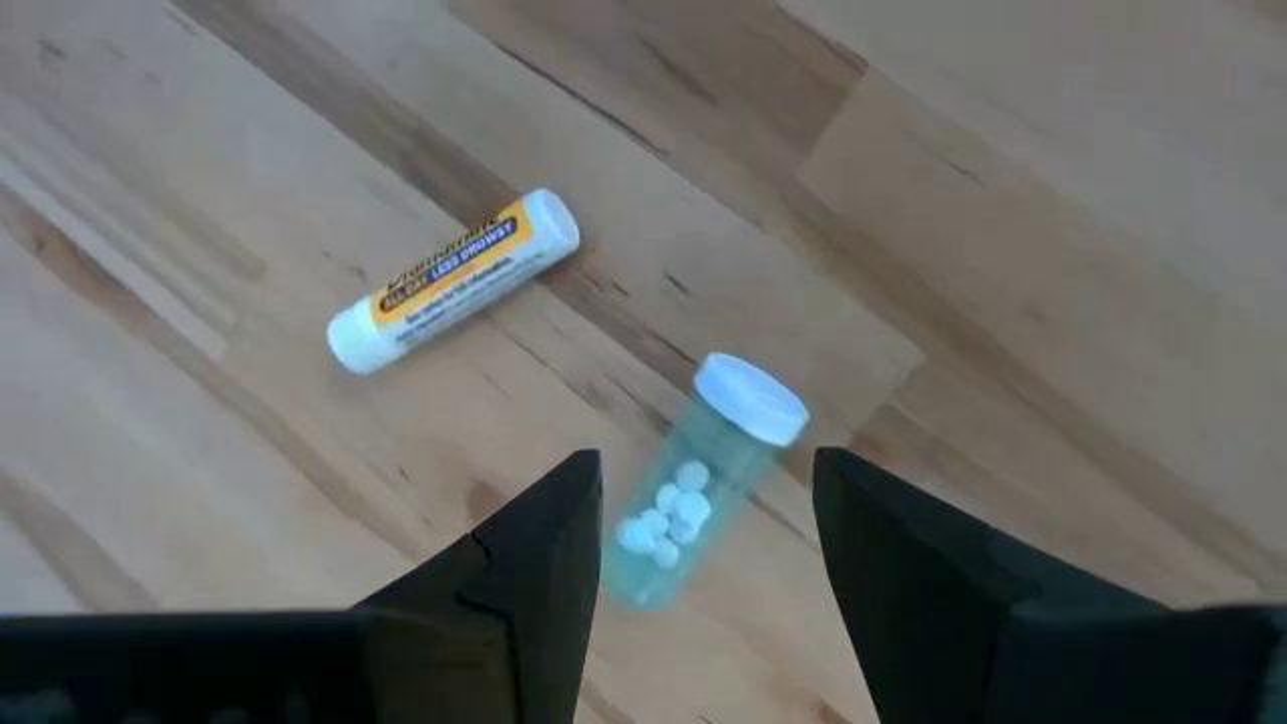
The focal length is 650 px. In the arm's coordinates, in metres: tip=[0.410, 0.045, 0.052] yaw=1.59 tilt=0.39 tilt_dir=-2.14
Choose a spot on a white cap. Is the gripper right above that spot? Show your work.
White cap: pixel (739, 389)
Going straight down, the gripper lands at: (765, 415)
Error right in the image: about -0.007 m
Error up in the image: about 0.006 m
Image right, in the arm's axes = (cos(yaw), sin(yaw)) = (cos(1.59), sin(1.59)) = (-0.019, 1.000)
Image up, in the arm's axes = (-sin(yaw), cos(yaw)) = (-1.000, -0.019)
Move = error right * image right + error up * image up = -0.007 * (-0.019, 1.000) + 0.006 * (-1.000, -0.019) = (-0.006, -0.007) m
New position = tip + move = (0.410, 0.045) + (-0.006, -0.007) = (0.404, 0.038) m
Length of the move = sqrt((-0.006)^2 + (-0.007)^2) = 0.009 m
Lined up (within 0.02 m)? 0.009 < 0.02, so yes
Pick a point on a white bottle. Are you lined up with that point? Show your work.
White bottle: pixel (507, 250)
Going straight down, the gripper lands at: (765, 415)
Error right in the image: about -0.061 m
Error up in the image: about 0.038 m
Image right, in the arm's axes = (cos(yaw), sin(yaw)) = (cos(1.59), sin(1.59)) = (-0.019, 1.000)
Image up, in the arm's axes = (-sin(yaw), cos(yaw)) = (-1.000, -0.019)
Move = error right * image right + error up * image up = -0.061 * (-0.019, 1.000) + 0.038 * (-1.000, -0.019) = (-0.037, -0.062) m
New position = tip + move = (0.410, 0.045) + (-0.037, -0.062) = (0.373, -0.017) m
Length of the move = sqrt((-0.037)^2 + (-0.062)^2) = 0.072 m
Lined up (within 0.02 m)? 0.072 >= 0.02, so no
